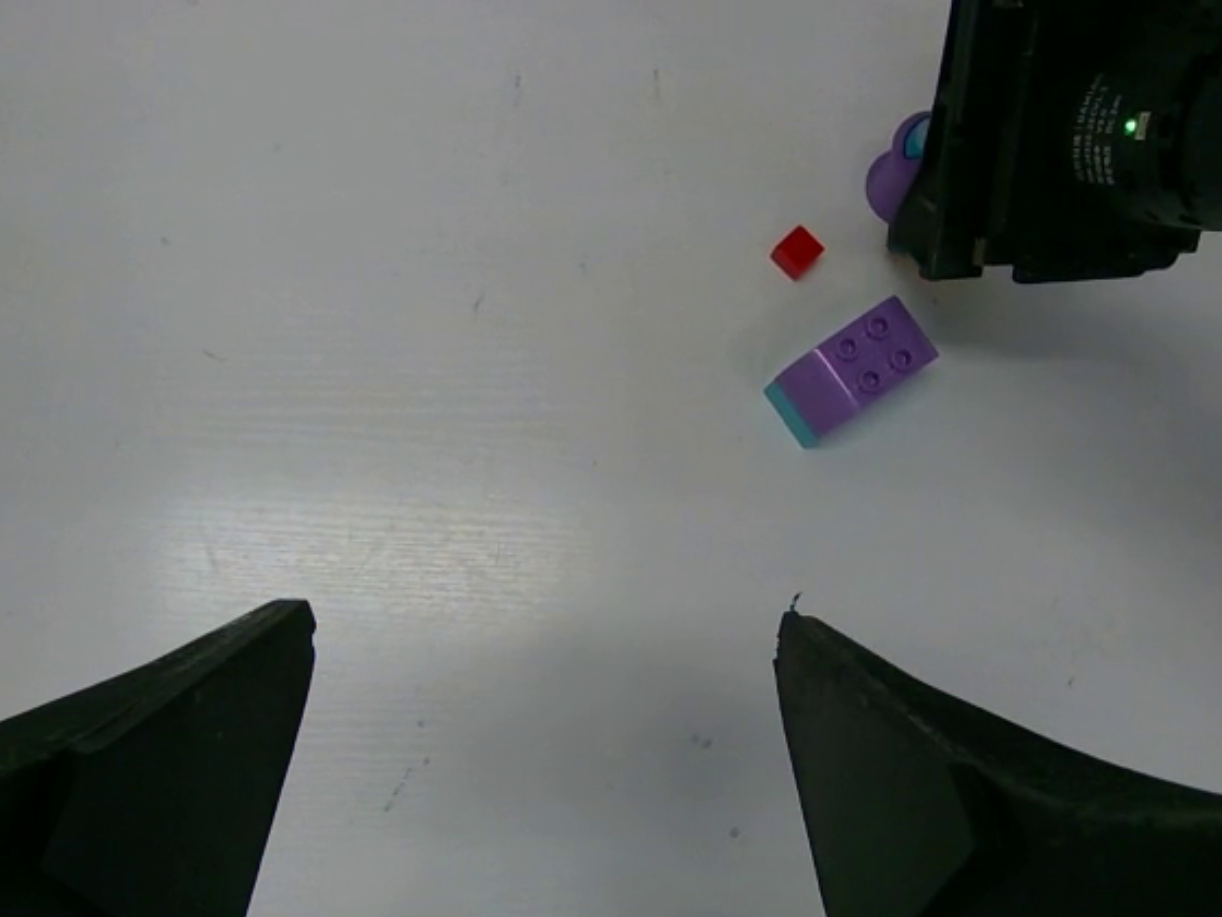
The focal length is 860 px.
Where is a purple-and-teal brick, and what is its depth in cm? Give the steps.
Pixel: (852, 370)
Edge pixels: (784, 419), (917, 323)
Size in pixels = sqrt((917 - 784)**2 + (419 - 323)**2) = 164 px
Actual size ~ 6.4 cm
Depth = focal length * actual size / size in pixels = 860 * 6.4 / 164 = 33.6 cm
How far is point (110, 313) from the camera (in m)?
0.369
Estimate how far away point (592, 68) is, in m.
0.389
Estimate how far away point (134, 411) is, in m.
0.366
